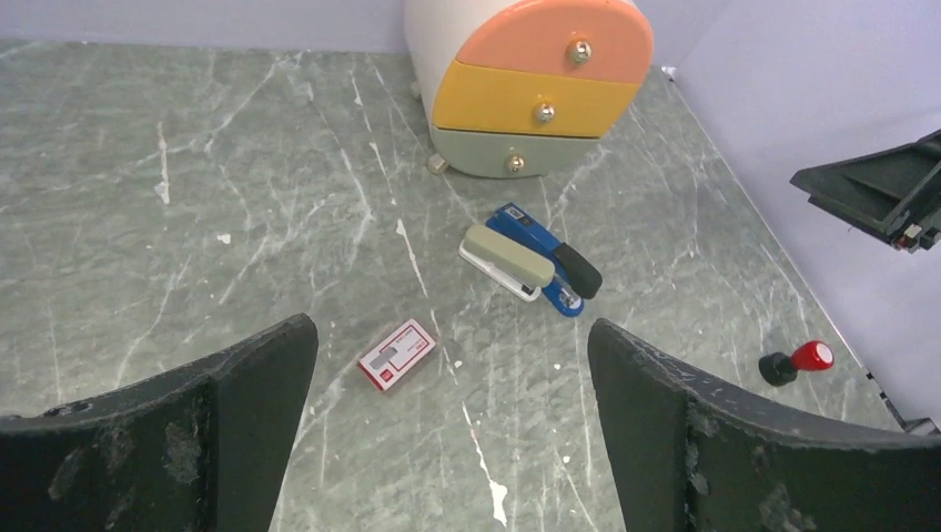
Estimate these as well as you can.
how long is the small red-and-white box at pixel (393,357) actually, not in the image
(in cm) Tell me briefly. Measured end to end, the small red-and-white box at pixel (393,357) is approximately 6.9 centimetres.
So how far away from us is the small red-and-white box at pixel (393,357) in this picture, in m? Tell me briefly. The small red-and-white box at pixel (393,357) appears at a camera distance of 0.448 metres.
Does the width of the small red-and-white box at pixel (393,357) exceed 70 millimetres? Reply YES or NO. NO
